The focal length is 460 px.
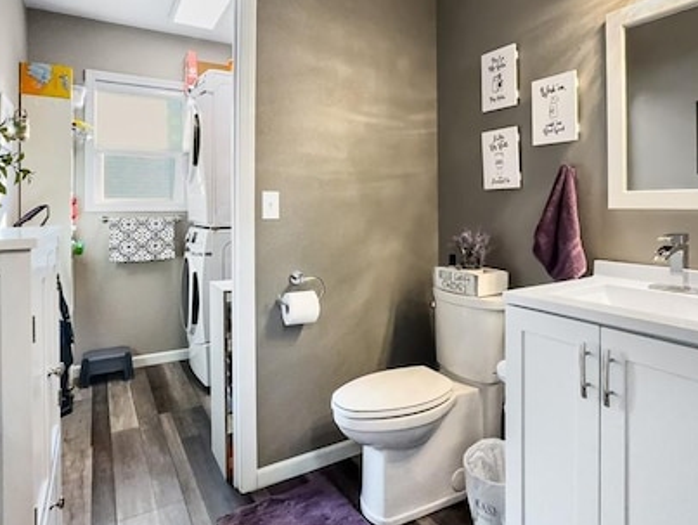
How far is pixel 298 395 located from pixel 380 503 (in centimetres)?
60

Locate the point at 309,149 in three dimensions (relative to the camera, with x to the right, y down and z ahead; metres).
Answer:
(-0.17, -0.53, 2.12)

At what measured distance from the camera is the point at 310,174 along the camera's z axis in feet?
7.01

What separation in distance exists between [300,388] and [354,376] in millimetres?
268

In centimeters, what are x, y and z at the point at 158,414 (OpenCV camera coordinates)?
(-104, 84, 292)

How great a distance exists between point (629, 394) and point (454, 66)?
70.4 inches

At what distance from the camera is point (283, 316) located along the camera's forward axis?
213 cm

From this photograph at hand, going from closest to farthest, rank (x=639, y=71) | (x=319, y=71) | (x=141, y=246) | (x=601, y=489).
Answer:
(x=601, y=489) < (x=639, y=71) < (x=319, y=71) < (x=141, y=246)

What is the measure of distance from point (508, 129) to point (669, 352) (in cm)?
126

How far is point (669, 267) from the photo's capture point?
139 cm

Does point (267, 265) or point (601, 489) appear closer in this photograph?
point (601, 489)

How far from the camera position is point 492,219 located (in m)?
2.09

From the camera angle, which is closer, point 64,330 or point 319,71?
point 319,71

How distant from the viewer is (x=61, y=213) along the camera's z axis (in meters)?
3.05

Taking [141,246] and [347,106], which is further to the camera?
[141,246]

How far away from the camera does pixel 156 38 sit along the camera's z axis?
3528mm

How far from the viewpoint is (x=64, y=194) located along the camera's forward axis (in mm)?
3042

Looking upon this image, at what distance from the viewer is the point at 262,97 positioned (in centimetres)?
199

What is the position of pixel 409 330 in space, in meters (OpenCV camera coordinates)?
(0.34, 0.35, 2.47)

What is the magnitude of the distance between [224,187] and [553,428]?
2.25m

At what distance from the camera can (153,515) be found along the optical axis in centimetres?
203

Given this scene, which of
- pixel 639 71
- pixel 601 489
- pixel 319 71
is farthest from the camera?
pixel 319 71

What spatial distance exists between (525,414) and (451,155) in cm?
140
